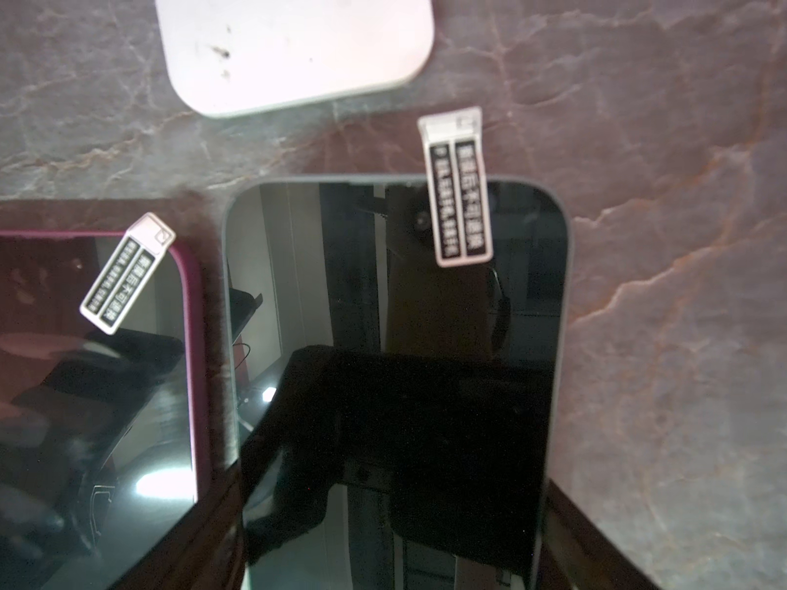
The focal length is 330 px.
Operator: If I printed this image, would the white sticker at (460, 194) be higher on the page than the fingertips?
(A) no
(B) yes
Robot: B
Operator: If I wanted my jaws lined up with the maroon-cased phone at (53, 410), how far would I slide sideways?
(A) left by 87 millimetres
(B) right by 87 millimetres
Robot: A
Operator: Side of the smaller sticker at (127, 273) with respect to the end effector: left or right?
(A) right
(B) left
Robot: B
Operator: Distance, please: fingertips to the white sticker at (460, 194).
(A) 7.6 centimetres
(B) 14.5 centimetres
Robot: A
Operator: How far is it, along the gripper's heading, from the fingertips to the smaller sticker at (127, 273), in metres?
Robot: 0.013 metres
